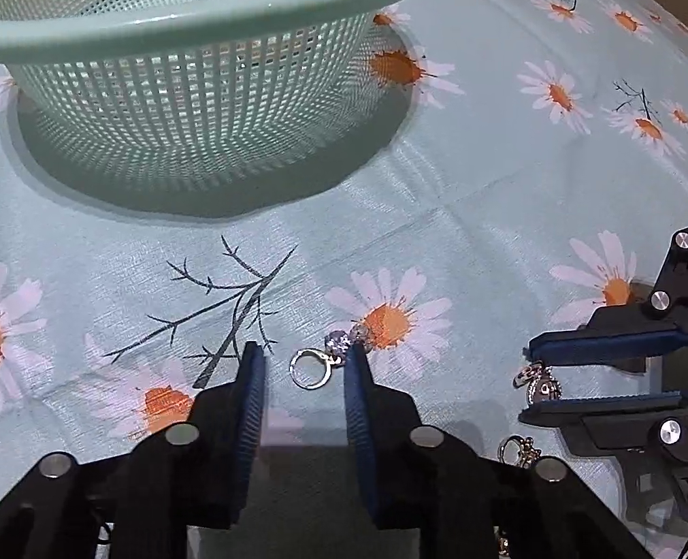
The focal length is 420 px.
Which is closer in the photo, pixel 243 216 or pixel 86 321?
pixel 86 321

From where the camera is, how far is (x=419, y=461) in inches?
3.06

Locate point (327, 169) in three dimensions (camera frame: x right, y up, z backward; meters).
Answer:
(-0.006, 0.042, -0.156)

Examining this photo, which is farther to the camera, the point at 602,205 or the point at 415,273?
the point at 602,205

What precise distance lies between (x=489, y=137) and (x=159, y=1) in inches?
8.26

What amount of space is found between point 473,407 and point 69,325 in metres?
0.131

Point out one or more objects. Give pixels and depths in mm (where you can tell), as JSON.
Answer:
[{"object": "daisy-print cloth", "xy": [473, 192], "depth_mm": 162}, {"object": "ring earring", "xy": [323, 360]}, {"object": "mint mesh basket", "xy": [187, 35]}]

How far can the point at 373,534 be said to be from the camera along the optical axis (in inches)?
4.03

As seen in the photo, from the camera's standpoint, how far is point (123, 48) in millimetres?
76

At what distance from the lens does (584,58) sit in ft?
0.763

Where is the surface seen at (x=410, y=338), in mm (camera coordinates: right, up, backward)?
(21, -19, -131)

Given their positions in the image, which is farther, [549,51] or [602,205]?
[549,51]

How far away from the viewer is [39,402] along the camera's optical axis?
0.101 m

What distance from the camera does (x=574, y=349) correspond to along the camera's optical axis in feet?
0.404

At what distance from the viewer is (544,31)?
23.8cm

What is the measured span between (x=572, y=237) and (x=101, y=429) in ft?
0.616

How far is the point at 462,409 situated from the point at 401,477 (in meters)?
0.053

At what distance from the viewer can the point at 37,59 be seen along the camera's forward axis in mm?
73
